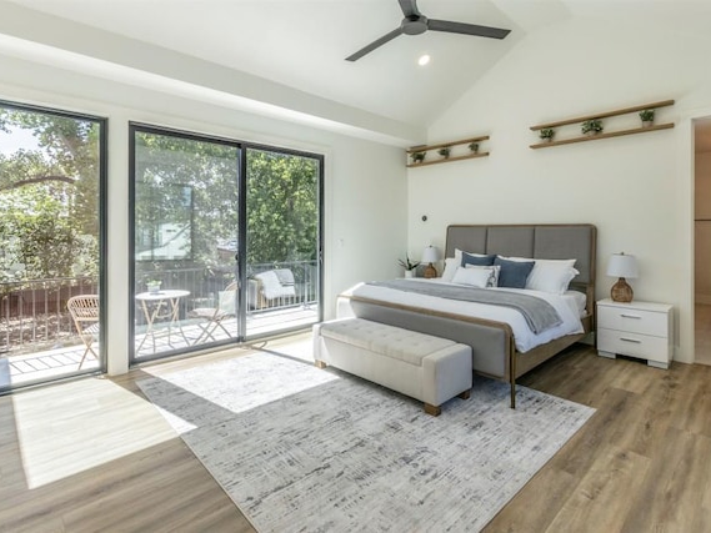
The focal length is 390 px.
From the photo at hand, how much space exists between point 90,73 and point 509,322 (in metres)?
4.05

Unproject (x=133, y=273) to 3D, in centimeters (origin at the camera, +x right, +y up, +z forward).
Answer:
(-214, -7, 376)

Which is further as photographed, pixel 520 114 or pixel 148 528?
pixel 520 114

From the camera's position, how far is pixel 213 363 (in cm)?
392

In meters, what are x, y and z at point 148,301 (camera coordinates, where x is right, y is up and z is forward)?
(-2.08, -0.35, 3.92)

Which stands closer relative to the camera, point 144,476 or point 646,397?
point 144,476

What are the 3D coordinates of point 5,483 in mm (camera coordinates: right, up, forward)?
(-1842, -1146, 2057)

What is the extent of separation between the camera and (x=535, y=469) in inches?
85.3

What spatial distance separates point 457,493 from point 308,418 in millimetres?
1168

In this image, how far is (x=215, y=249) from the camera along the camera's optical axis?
14.3ft

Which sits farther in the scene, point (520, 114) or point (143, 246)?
point (520, 114)

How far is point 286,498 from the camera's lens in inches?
76.8

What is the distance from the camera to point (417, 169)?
626cm

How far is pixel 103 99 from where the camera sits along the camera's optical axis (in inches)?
137

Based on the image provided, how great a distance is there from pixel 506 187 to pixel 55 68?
16.2ft

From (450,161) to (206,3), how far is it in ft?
12.2

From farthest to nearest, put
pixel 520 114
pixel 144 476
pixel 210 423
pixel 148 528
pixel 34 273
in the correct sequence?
pixel 520 114
pixel 34 273
pixel 210 423
pixel 144 476
pixel 148 528

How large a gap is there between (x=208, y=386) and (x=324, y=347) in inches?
41.5

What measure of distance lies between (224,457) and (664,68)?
5.28 meters

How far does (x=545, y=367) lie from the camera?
385 cm

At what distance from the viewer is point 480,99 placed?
544 cm

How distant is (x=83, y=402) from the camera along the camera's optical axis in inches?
119

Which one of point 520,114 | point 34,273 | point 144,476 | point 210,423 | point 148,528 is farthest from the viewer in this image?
point 520,114
